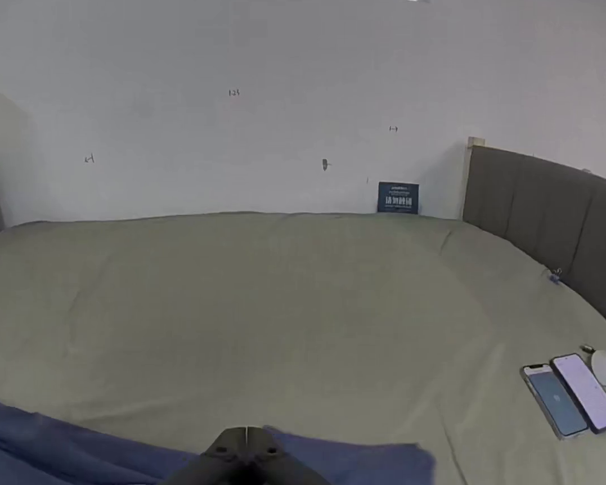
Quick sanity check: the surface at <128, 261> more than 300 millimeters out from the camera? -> Yes.
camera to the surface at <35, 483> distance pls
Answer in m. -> 0.147 meters.
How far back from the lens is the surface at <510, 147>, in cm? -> 125.3 centimeters.
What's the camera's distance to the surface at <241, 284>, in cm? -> 63.8 centimeters.
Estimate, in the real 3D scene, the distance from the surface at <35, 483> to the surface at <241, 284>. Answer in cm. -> 51.3 centimeters.
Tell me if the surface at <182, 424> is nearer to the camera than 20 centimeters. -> No.
